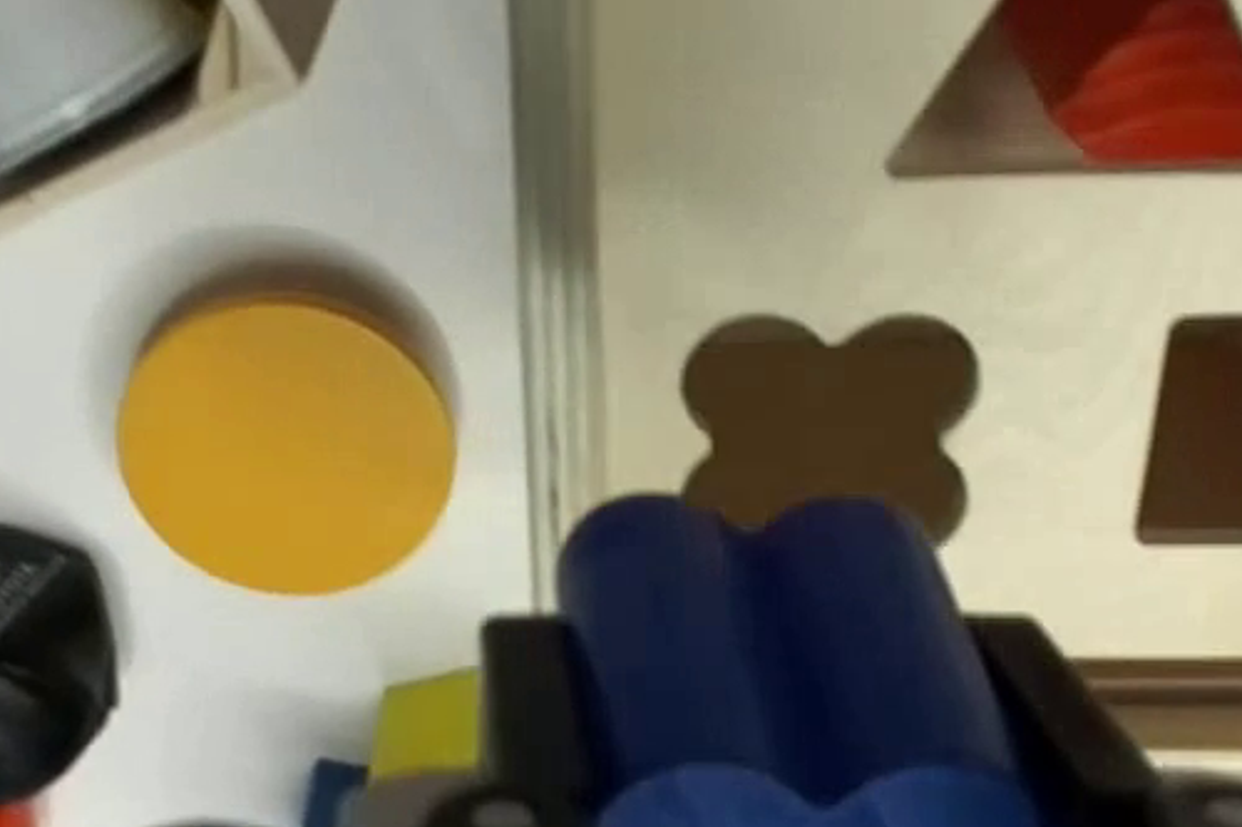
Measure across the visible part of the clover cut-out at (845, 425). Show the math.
Actual size ≈ 3.5 cm
Edge pixels: (686, 414), (946, 432)
Apparent size = sqrt((946 - 686)^2 + (432 - 414)^2) = 261 px
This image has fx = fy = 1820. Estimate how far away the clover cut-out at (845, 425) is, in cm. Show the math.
Distance from the camera = focal length * actual size / apparent size = 1820 * 3.5 / 261 = 24.4 cm
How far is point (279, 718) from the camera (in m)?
0.44
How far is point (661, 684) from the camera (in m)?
0.15
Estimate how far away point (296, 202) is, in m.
0.37
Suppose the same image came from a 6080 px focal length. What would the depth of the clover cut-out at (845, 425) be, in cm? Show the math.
Distance from the camera = focal length * actual size / apparent size = 6080 * 3.5 / 261 = 81.5 cm
